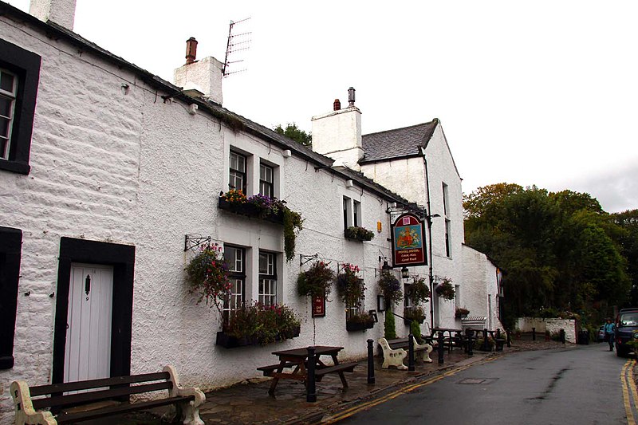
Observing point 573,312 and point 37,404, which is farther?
point 573,312

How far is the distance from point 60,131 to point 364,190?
11119 millimetres

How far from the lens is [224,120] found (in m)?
11.0

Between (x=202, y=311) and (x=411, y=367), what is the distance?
6150 millimetres

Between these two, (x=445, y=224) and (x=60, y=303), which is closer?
(x=60, y=303)

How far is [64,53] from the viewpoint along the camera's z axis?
7918mm

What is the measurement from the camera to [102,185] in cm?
820

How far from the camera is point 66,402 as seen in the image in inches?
231

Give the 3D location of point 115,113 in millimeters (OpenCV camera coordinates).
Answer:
(-3425, -1662, 8609)

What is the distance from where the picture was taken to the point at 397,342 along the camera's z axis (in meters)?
14.6

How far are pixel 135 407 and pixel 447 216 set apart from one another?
20.9 meters

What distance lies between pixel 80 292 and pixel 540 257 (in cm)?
3428

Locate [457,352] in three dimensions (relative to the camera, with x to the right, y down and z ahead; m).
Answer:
(5.18, 5.22, 19.17)

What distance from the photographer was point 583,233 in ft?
120

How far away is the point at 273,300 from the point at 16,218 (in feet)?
21.0

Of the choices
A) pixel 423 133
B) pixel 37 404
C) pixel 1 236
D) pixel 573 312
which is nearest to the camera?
pixel 37 404

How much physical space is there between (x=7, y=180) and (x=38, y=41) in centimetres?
221

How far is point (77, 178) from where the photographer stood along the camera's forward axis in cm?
782

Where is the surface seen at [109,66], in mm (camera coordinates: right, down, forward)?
(-3522, -2455, 8617)

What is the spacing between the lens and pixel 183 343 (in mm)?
9297

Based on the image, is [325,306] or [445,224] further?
[445,224]

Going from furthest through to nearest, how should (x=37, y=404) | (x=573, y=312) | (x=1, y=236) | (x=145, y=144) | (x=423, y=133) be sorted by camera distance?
(x=573, y=312)
(x=423, y=133)
(x=145, y=144)
(x=1, y=236)
(x=37, y=404)

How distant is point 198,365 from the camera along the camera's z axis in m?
9.59
